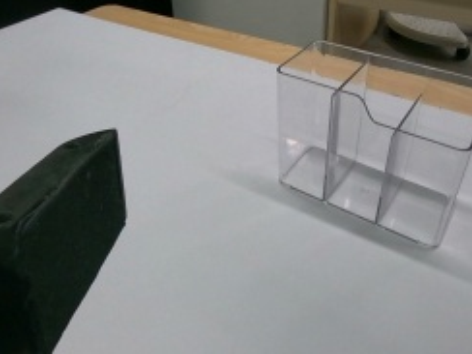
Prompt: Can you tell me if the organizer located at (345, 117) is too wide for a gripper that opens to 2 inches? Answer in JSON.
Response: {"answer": true}

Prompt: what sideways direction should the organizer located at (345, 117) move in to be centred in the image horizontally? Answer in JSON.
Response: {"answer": "left"}

